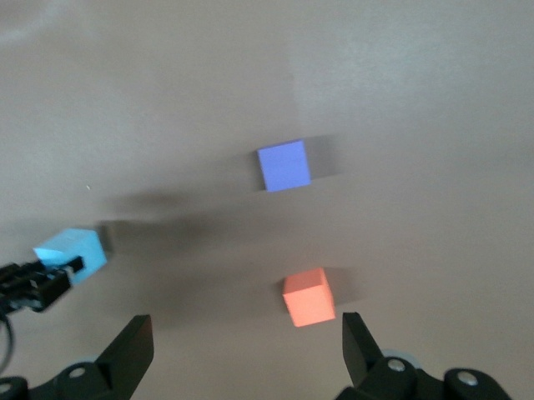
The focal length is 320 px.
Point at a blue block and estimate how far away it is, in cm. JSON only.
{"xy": [73, 243], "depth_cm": 49.0}
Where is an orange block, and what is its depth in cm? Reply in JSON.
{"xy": [309, 299], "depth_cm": 48.5}
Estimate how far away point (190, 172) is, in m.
0.51
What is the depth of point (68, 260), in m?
0.47
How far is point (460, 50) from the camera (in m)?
0.42
